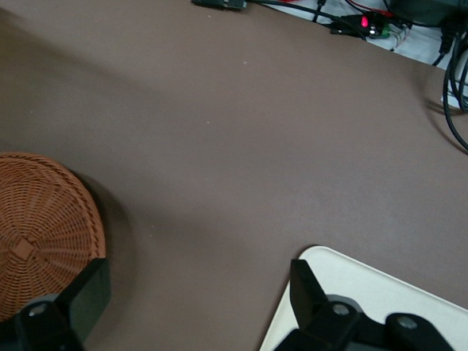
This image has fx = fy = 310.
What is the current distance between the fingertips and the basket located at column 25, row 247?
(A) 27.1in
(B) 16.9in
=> (B) 16.9in
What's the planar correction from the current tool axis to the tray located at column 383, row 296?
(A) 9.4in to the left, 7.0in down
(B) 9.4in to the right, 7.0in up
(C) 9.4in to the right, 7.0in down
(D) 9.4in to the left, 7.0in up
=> (C) 9.4in to the right, 7.0in down
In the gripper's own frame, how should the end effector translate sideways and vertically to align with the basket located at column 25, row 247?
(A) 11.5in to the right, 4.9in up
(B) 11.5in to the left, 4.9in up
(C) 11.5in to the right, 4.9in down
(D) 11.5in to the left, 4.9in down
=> (D) 11.5in to the left, 4.9in down
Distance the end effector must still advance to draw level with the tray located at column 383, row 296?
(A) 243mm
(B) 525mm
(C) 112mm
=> (A) 243mm
